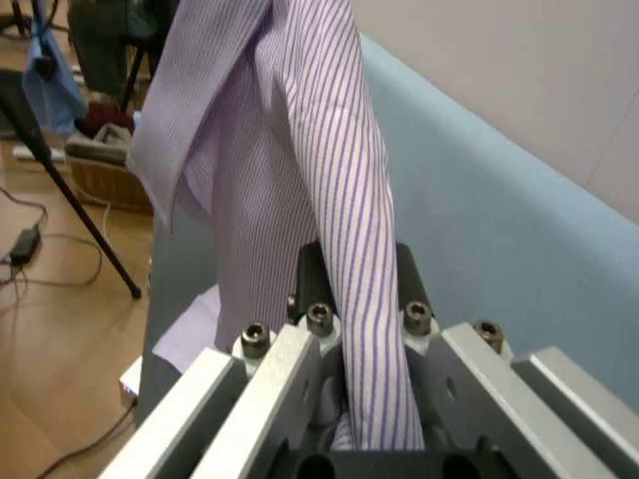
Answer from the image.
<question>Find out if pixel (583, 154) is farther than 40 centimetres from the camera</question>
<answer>Yes</answer>
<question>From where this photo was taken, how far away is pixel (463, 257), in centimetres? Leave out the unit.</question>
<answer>68.6</answer>
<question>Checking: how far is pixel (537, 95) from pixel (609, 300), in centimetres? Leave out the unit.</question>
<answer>31.7</answer>
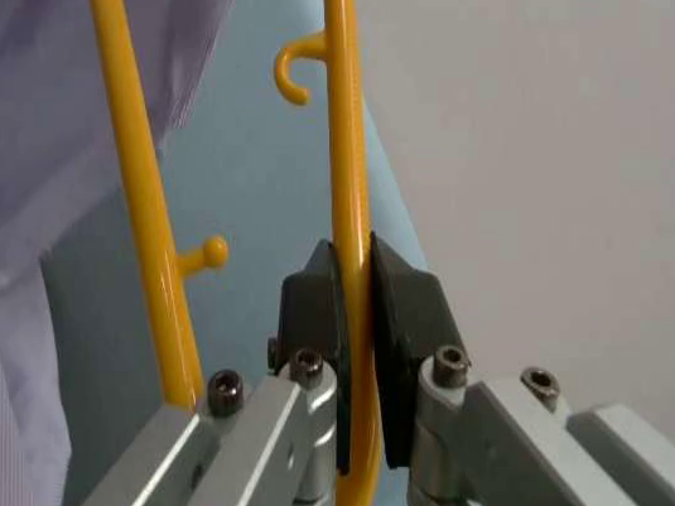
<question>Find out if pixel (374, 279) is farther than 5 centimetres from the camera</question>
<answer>Yes</answer>
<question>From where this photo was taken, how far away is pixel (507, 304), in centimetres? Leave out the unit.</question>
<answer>65.9</answer>
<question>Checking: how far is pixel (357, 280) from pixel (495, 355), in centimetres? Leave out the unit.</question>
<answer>59.9</answer>
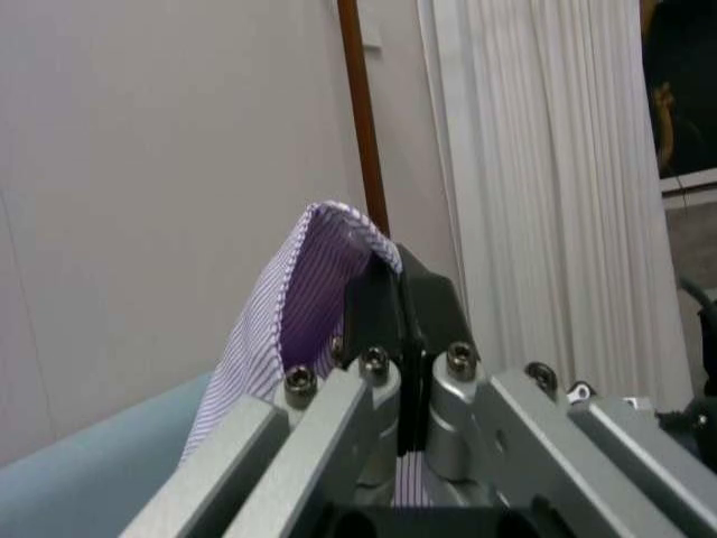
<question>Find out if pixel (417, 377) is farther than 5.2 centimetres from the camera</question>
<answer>Yes</answer>
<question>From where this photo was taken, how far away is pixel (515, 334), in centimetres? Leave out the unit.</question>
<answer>115.4</answer>
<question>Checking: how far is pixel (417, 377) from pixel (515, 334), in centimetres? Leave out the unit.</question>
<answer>116.7</answer>
